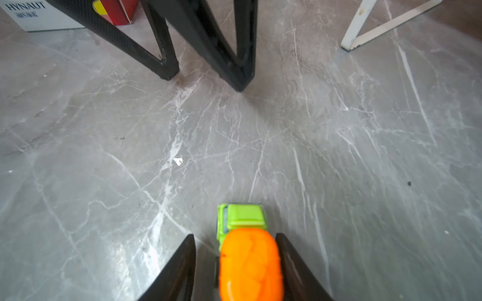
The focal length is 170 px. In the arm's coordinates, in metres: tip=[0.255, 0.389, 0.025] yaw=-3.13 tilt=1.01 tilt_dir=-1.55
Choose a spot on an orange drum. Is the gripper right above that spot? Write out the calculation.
Orange drum: pixel (250, 265)
Where the gripper would land: (233, 241)
Offset right in the picture ≈ 0.007 m
Offset up in the picture ≈ -0.010 m
Picture right, in the arm's axes = (cos(yaw), sin(yaw)) = (cos(-3.13), sin(-3.13)) = (-1.000, -0.012)
Picture up, in the arm's axes = (-sin(yaw), cos(yaw)) = (0.012, -1.000)
Move = offset right * picture right + offset up * picture up = 0.007 * (-1.000, -0.012) + (-0.010) * (0.012, -1.000) = (-0.007, 0.010) m
Target = tip + move = (0.255, 0.389) + (-0.007, 0.010) = (0.248, 0.399) m
Distance to move = sqrt((-0.007)^2 + 0.010^2) = 0.012 m
Lined up (within 0.02 m)? 0.012 < 0.02, so yes
